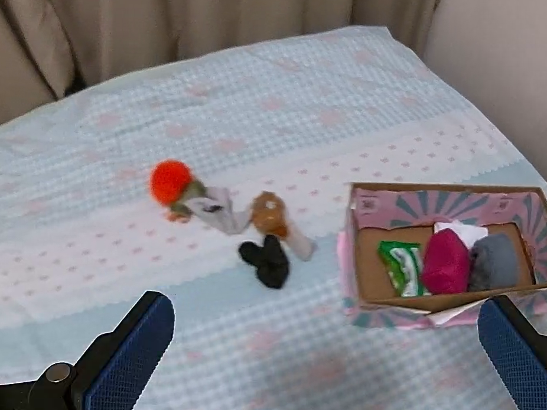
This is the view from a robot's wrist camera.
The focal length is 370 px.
With y measured downward from the top of the image, whose center has the lower y number, the green-and-white packet at (403, 267) or the orange pompom toy?
(A) the orange pompom toy (B) the green-and-white packet

A

Which side, right or left, should the arm veer to avoid clipping the green-and-white packet at (403, 267)?
(A) left (B) right

A

If you extend the line from the green-and-white packet at (403, 267) through the brown plush beyond the brown plush, does it keep heading right or left horizontally?
(A) left (B) right

A

In the camera's view, should the gripper head right or left to get from the black sock at (266, 261) to the orange pompom toy?
(A) right (B) left

B

When swapping the black sock at (266, 261) and the orange pompom toy, which object travels toward the right of the frame: the orange pompom toy or the black sock at (266, 261)?
(A) the black sock (B) the orange pompom toy

B

